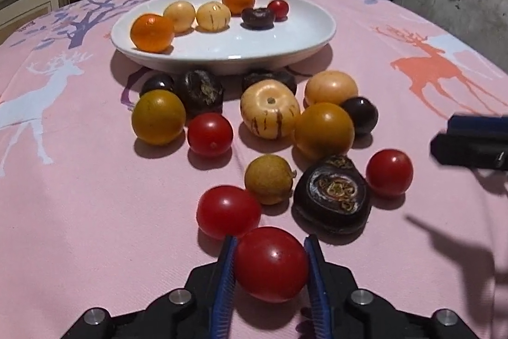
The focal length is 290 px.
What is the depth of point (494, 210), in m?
0.161
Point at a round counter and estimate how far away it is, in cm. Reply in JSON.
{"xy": [42, 229], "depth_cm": 13.0}
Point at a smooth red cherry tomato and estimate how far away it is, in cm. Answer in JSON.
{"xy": [272, 261], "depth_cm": 10.0}
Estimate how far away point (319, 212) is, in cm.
14.1
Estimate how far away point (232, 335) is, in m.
0.108
